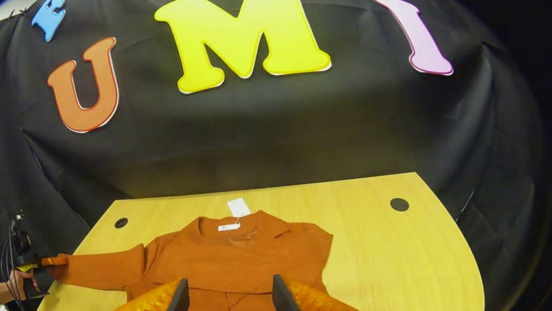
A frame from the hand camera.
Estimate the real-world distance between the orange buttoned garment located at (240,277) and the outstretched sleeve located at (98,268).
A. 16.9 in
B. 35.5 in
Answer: A.
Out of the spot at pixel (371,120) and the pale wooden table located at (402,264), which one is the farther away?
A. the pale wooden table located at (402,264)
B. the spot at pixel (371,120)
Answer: B.
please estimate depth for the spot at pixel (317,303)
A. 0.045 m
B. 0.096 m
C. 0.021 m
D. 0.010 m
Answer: B.
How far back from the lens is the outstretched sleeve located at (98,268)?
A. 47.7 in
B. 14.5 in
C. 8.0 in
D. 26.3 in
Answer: B.
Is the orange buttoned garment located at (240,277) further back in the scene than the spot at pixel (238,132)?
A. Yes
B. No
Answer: B.
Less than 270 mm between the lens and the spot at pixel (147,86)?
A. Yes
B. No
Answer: B.
